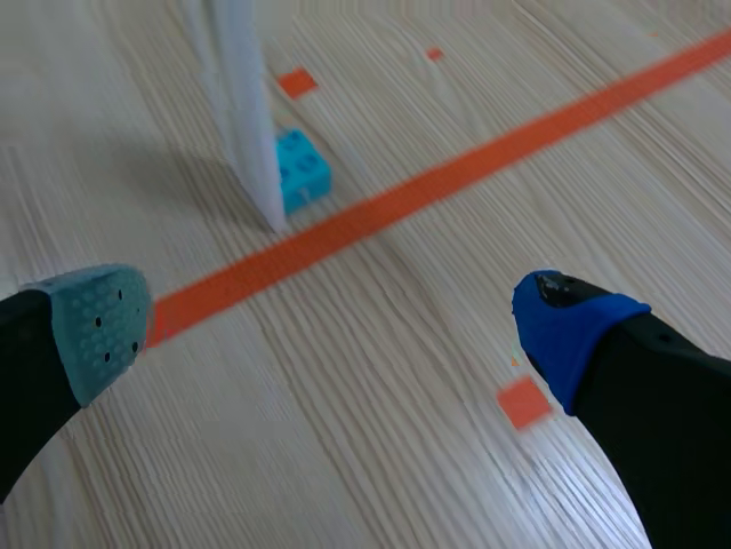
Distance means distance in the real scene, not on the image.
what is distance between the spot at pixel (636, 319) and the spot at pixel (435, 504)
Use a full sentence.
From the spot at pixel (636, 319) to the spot at pixel (435, 504) it is 0.130 m.
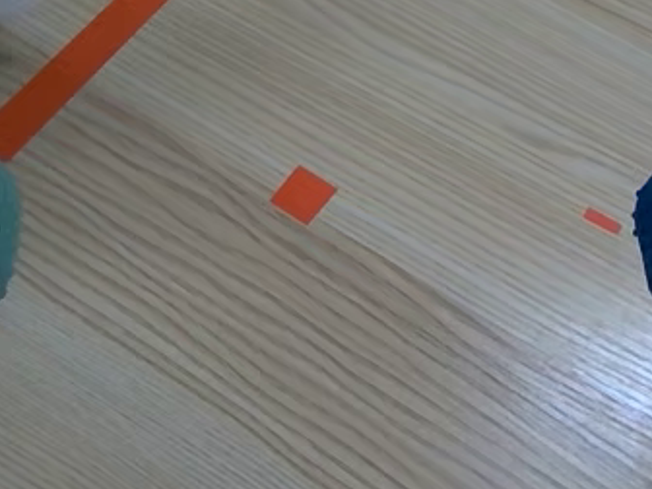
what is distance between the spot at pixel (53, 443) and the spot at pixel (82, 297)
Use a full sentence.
From the spot at pixel (53, 443) to the spot at pixel (82, 297) it is 0.051 m.
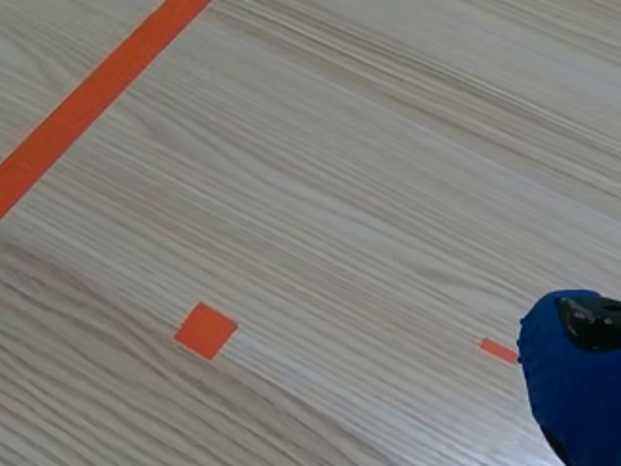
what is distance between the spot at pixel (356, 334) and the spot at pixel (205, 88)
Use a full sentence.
From the spot at pixel (356, 334) to the spot at pixel (205, 88) it is 0.147 m.
